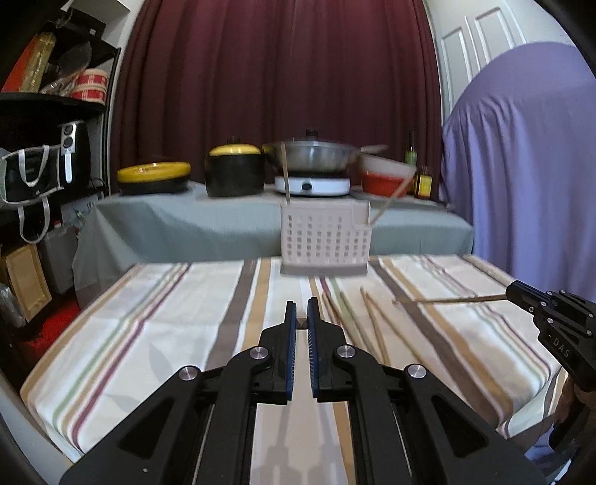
How far off is the grey-covered counter near (x=186, y=220) from whoever took this picture? Measure in millimetres. 573
How far off is the table near (x=148, y=336) from whoever took this picture? Measure in millimetres. 258
How far off is the beige slotted utensil caddy near (x=324, y=239) from whoever took this picture? Measure in millimetres. 442
How far off is the surface at (x=279, y=115) from whoever took this picture? Measure in millimetres. 950
How far off is the surface at (x=319, y=89) from whoever took this picture? Measure in millimetres. 896
